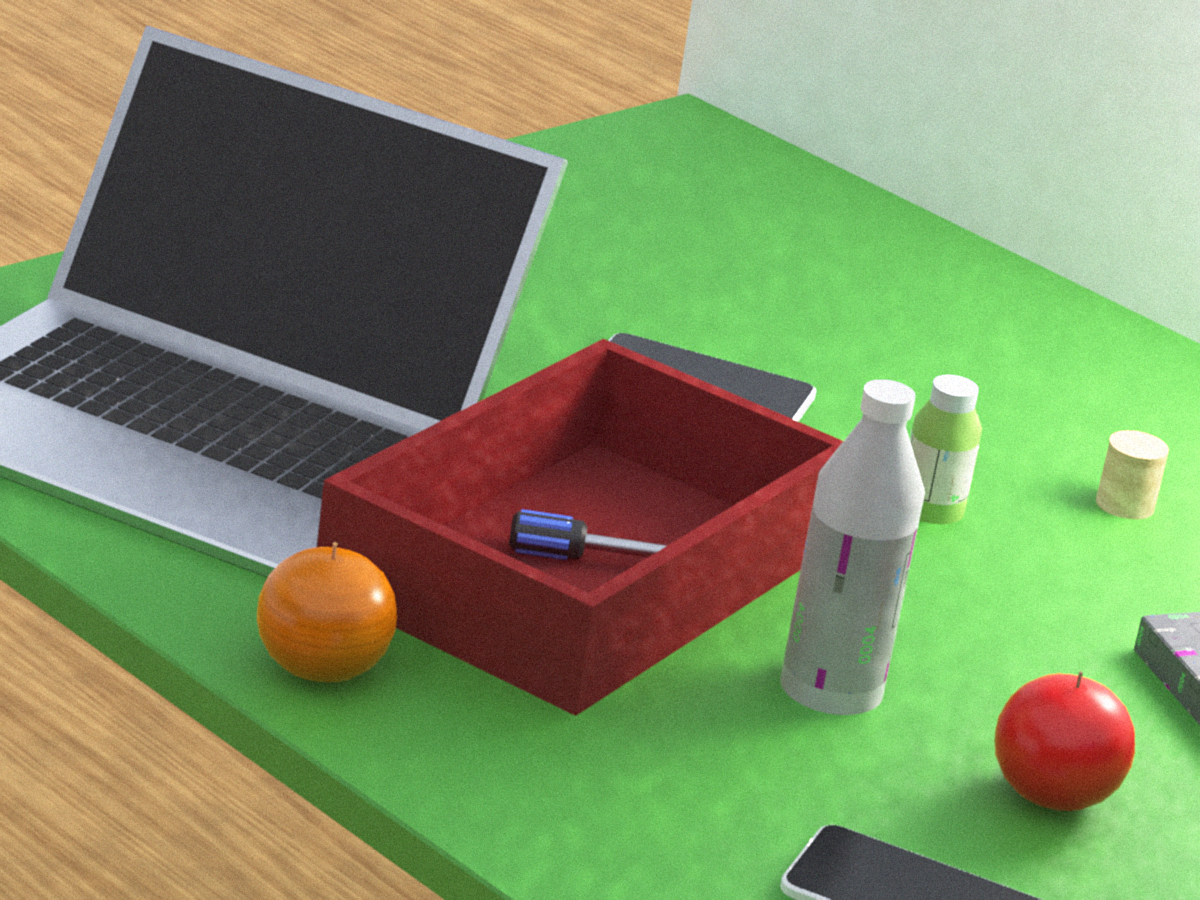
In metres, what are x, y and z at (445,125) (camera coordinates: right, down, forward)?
(-0.104, -0.219, 2.325)

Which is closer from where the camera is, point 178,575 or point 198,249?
point 178,575

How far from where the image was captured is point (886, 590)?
2.040 m

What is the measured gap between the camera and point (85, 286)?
94.18 inches

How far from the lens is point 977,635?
218.3 centimetres

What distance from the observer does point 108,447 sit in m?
2.220

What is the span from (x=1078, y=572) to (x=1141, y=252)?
0.449 metres

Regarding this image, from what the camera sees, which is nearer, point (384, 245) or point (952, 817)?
point (952, 817)

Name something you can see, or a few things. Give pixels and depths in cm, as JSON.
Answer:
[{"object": "bottle", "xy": [856, 561], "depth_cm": 202.6}, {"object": "laptop", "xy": [262, 299], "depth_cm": 234.9}]

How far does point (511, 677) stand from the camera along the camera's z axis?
2051mm

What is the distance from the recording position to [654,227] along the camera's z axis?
2682 millimetres

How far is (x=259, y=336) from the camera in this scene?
2346 mm

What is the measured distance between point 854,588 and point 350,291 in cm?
47.4

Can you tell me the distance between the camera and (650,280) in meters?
2.593

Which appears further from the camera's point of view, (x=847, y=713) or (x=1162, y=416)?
(x=1162, y=416)

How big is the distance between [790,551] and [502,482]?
19.7 centimetres

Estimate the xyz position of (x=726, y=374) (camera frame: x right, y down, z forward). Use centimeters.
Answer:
(9.0, -5.4, 244.9)

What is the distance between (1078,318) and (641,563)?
70.0cm
